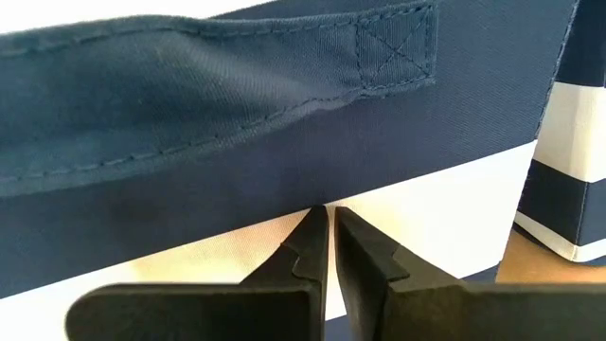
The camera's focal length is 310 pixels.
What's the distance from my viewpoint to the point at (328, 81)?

Roughly 0.087 m

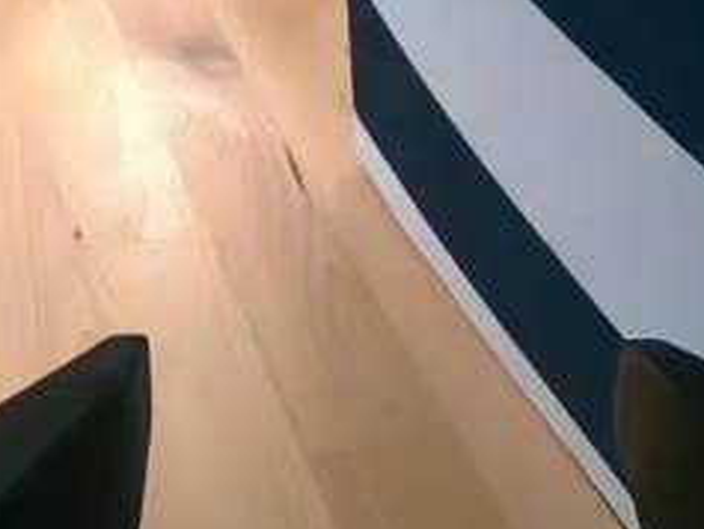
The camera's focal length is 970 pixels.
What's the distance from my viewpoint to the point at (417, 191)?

Roughly 0.325 m

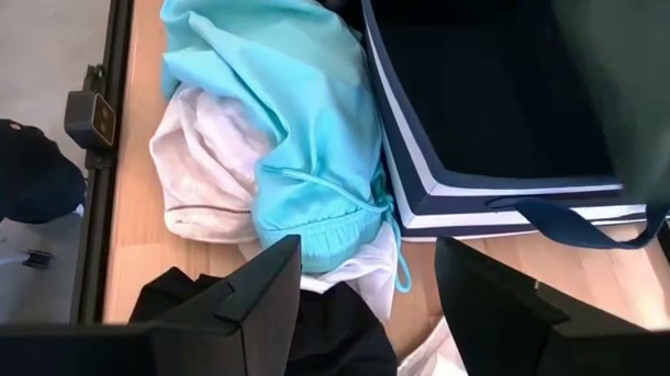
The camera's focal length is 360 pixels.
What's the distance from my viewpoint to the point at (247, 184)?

Roughly 0.328 m

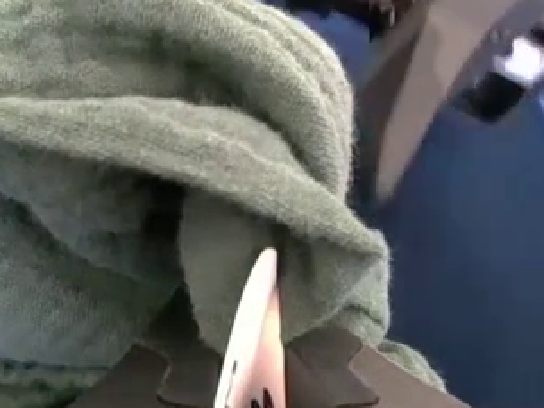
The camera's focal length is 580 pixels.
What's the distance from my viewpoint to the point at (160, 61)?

Roughly 0.084 m

